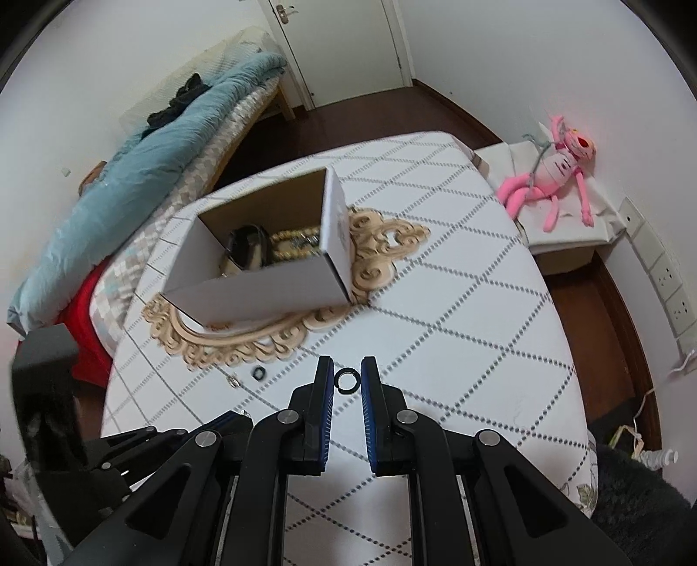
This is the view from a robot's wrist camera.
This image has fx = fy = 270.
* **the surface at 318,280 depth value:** 20 cm
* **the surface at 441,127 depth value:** 119 cm
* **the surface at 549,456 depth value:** 12 cm
